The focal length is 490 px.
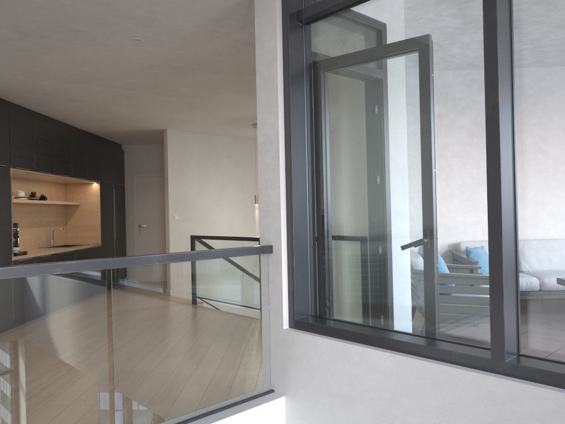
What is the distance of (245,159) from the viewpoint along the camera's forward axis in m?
9.05

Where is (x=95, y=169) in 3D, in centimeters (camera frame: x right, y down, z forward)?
(-313, -71, 817)

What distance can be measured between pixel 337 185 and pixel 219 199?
5.98 meters

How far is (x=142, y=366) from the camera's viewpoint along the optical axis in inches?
94.9

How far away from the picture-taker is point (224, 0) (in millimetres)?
3214

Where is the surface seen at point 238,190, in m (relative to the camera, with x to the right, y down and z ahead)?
(-0.80, -0.40, 8.93)

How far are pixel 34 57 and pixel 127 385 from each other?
10.6ft

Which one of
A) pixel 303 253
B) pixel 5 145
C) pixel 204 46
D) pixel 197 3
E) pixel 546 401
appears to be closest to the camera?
pixel 546 401

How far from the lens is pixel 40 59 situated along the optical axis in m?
4.33

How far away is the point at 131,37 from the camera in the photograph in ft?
12.6

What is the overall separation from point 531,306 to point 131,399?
1.88 m

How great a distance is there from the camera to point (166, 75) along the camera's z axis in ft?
16.1

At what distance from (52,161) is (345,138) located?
17.4 ft

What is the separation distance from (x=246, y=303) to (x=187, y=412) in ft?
2.17

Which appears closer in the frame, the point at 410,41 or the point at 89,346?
the point at 89,346

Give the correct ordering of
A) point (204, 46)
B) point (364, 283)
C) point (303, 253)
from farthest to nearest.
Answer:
1. point (204, 46)
2. point (303, 253)
3. point (364, 283)

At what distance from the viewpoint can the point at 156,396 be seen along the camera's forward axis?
8.07 feet

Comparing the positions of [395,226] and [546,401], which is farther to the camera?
[395,226]

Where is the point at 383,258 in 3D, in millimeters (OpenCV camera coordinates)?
(538, 245, 2602)

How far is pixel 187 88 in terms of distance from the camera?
5.41 meters

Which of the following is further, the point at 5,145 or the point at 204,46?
the point at 5,145

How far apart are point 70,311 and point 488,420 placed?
1854 millimetres

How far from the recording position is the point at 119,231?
363 inches
